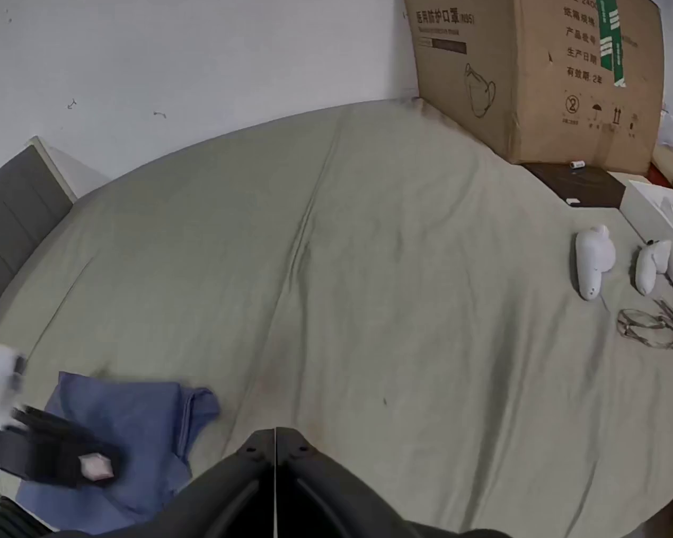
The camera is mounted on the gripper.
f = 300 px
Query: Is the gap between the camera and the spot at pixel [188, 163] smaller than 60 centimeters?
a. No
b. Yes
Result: a. No
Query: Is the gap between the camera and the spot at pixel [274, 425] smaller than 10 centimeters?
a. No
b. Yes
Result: a. No
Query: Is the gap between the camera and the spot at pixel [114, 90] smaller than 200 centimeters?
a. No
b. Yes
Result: b. Yes
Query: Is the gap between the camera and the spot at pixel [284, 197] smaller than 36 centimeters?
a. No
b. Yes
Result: a. No
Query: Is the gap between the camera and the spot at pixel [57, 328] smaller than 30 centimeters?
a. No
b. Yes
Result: a. No
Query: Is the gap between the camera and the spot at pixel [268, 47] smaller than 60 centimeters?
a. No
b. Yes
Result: a. No
